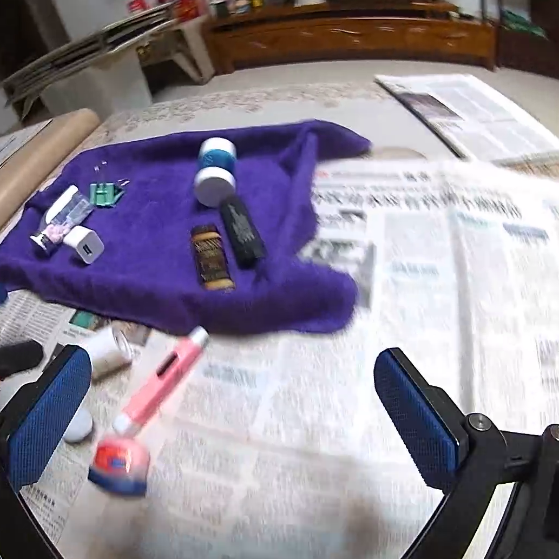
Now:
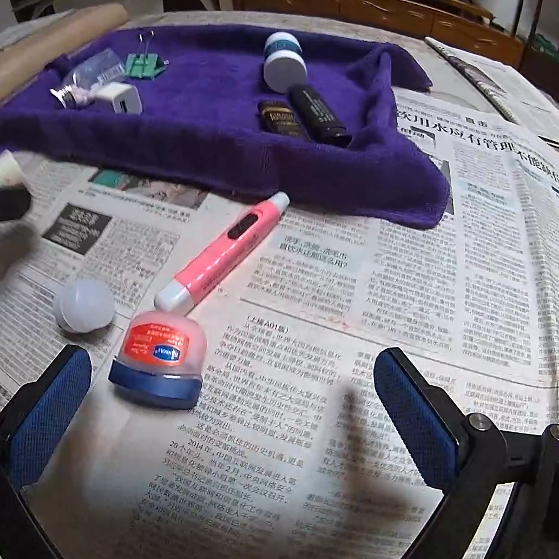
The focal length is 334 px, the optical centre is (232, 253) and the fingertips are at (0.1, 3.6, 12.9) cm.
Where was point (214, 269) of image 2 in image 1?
[150, 402]
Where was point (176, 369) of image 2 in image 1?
[128, 474]
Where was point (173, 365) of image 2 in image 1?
[122, 471]
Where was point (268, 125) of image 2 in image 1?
[197, 256]
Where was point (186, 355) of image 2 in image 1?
[131, 465]
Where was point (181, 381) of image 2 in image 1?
[128, 481]
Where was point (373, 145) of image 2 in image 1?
[264, 281]
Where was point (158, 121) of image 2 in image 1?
[102, 277]
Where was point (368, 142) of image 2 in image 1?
[259, 277]
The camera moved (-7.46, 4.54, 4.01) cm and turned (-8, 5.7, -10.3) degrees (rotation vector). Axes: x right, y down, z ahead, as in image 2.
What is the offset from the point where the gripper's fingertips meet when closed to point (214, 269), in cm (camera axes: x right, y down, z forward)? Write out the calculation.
In image 1: (150, 402)
Lens distortion: too large to triangulate
Depth by eye ≈ 14.8 cm
Right of the camera = (x − centre x) × depth / focal length = (214 − 232) × 14.8 / 334 = -0.8 cm
Down from the camera = (y − centre y) × depth / focal length = (269 − 253) × 14.8 / 334 = 0.7 cm
Offset = (right, down, depth) − fingertips = (-0.8, 0.7, 14.8) − (0.1, 3.6, 12.9) = (-0.9, -2.9, 1.9) cm
Between the fingers? no
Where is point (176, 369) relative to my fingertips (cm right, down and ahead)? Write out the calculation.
In image 1: (128, 474)
Lens distortion: too large to triangulate
Depth by eye ≈ 11.6 cm
Right of the camera ≈ -2.1 cm
Down from the camera ≈ 4.3 cm
Offset = (right, down, depth) − fingertips = (-2.1, 4.3, 11.6) − (0.1, 3.6, 12.9) = (-2.2, 0.7, -1.3) cm
Between the fingers? maybe
